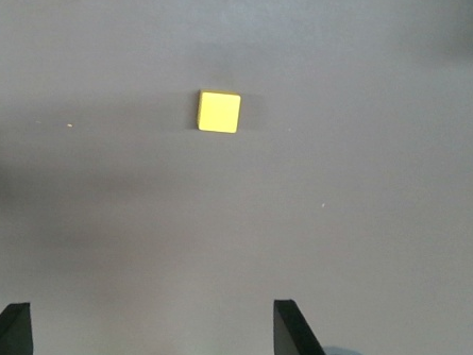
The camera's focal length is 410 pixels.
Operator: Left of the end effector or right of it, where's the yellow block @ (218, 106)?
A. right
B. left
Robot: A.
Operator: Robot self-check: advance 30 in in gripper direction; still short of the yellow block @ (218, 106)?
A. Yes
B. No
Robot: B.
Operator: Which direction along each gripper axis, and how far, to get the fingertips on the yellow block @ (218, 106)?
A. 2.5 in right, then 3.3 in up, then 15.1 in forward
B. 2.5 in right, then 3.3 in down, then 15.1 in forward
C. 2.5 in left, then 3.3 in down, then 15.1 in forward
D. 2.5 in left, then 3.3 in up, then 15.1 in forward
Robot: A.
